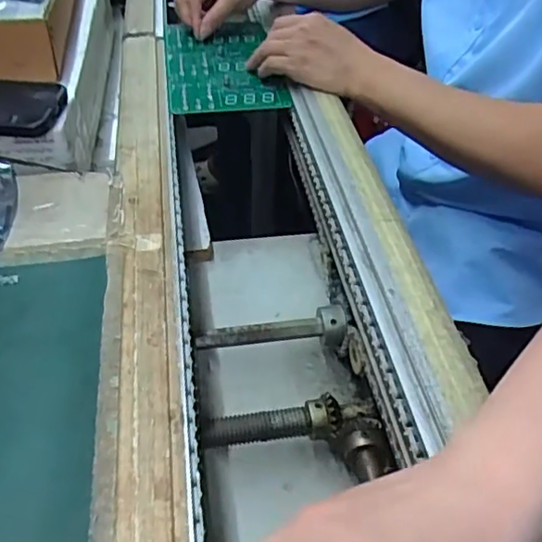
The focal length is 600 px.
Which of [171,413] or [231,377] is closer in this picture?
[171,413]

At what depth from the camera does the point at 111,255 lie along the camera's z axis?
423 millimetres

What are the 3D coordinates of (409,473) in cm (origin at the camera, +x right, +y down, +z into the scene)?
(6.0, 8.8, 26.2)

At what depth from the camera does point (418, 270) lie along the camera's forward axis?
1.375 feet

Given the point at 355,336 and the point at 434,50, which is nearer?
the point at 355,336

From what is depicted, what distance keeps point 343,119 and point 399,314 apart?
25.1 centimetres

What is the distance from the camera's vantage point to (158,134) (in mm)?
544

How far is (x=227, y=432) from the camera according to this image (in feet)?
1.373

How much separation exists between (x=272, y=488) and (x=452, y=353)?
6.39 inches

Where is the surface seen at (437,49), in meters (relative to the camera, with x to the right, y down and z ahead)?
(0.181, -0.241, 0.652)

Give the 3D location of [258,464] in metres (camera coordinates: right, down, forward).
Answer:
(-0.009, 0.140, 0.439)

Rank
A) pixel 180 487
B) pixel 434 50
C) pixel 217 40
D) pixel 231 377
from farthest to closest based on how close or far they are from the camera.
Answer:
pixel 217 40 > pixel 434 50 > pixel 231 377 > pixel 180 487

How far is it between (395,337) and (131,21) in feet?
1.740

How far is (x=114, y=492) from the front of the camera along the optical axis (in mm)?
297

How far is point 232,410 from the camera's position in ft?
1.581

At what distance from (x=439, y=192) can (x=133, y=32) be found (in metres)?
0.410

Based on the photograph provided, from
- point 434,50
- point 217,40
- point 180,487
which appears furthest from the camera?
point 217,40

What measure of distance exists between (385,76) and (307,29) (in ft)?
0.307

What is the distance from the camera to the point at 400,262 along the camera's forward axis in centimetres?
42.2

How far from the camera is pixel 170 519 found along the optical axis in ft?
0.960

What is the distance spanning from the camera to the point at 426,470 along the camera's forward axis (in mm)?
259

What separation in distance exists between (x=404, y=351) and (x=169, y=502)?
0.541 feet

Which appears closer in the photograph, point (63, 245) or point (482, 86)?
point (63, 245)
